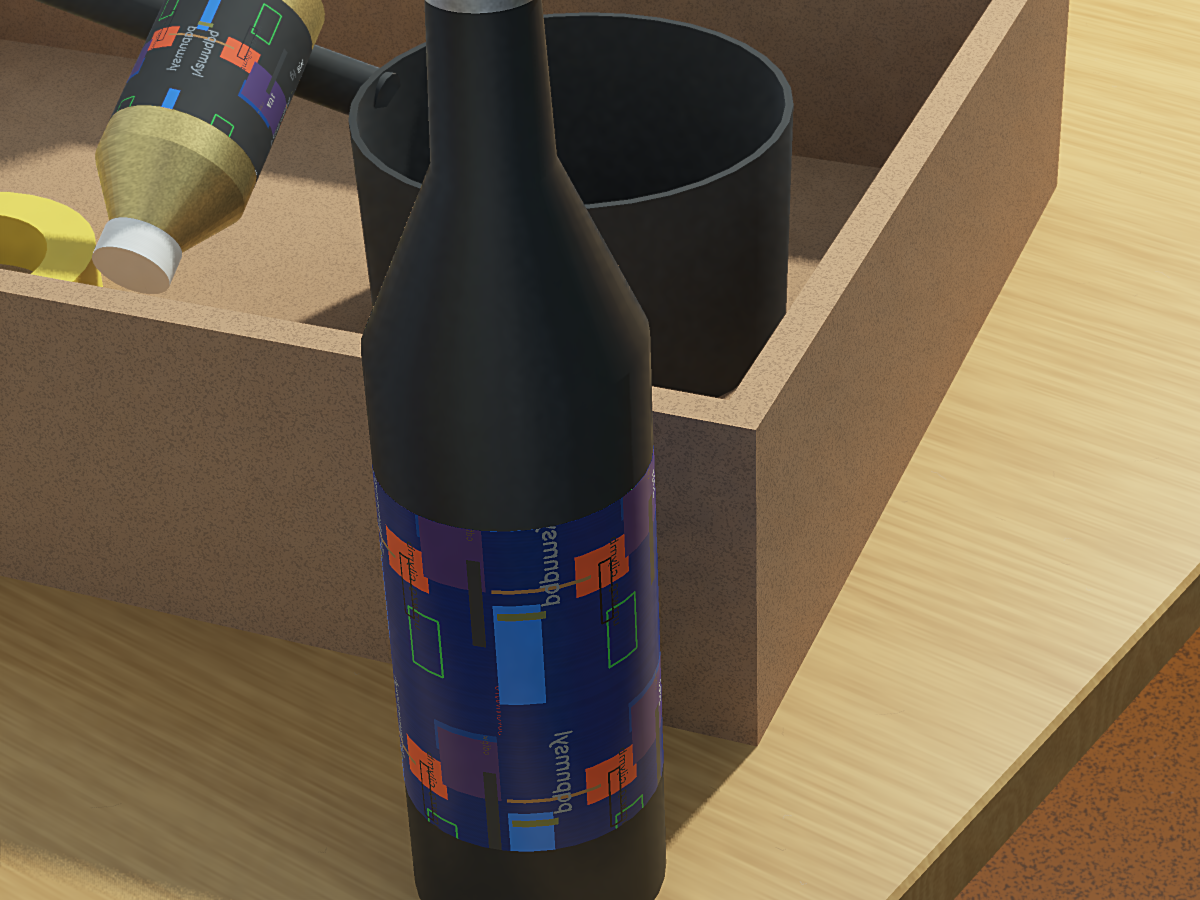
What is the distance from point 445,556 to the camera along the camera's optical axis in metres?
0.683

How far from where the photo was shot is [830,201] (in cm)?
112.7

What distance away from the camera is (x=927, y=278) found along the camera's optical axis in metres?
0.936

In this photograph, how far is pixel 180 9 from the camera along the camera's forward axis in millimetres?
979

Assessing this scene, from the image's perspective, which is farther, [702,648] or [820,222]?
[820,222]

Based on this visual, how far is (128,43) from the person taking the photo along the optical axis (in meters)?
1.272

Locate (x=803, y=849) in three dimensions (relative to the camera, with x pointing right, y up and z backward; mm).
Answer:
(61, -121, -790)

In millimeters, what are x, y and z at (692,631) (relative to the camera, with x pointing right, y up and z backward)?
(29, -57, -815)

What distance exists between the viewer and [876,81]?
1129mm

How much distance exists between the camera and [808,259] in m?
1.085

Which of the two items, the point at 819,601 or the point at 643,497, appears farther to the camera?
the point at 819,601

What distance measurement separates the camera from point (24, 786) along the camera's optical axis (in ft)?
2.715

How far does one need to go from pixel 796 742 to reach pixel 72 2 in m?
0.455

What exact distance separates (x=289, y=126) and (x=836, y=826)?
53.3cm

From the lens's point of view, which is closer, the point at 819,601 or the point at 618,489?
the point at 618,489

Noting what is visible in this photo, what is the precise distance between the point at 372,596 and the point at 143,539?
3.39 inches

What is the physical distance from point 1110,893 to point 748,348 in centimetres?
115.1
